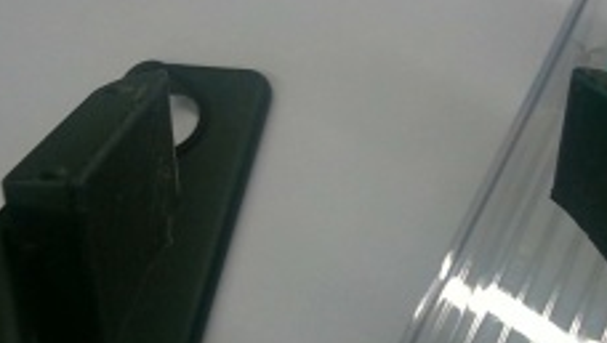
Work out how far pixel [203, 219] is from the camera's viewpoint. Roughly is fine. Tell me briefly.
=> The z-distance from the camera to pixel [203, 219] is 24 cm.
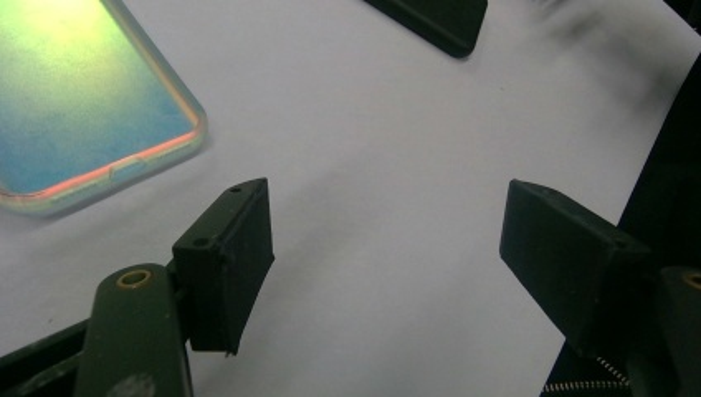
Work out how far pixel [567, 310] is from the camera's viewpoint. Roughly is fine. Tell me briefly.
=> The z-distance from the camera to pixel [567, 310] is 8 cm.
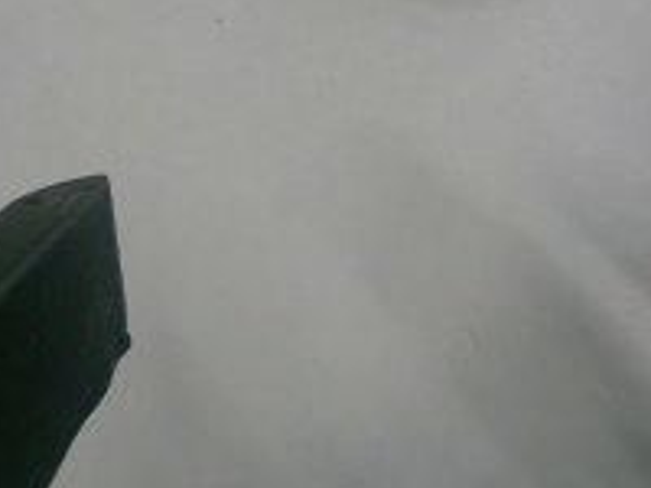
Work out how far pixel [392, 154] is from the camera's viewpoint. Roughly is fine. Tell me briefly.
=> The z-distance from the camera to pixel [392, 154] is 16 cm.
